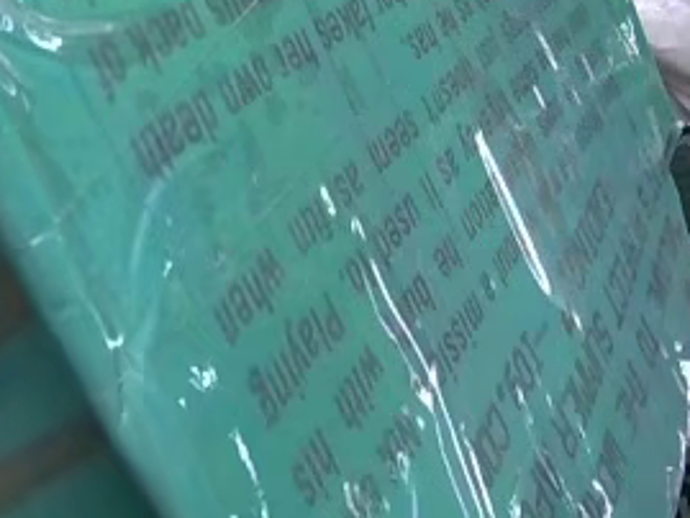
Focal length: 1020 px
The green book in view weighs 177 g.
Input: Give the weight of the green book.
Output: 177 g
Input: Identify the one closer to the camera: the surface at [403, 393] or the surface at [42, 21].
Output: The surface at [42, 21]
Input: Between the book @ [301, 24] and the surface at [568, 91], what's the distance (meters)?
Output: About 0.073 m
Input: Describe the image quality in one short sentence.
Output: The image is blurry, with bright glare streaks on a shiny surface.
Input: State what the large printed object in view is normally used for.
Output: Reading
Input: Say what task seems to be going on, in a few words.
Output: Unclear, possibly handling a book
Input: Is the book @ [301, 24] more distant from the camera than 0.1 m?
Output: No
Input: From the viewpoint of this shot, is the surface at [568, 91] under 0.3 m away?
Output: Yes
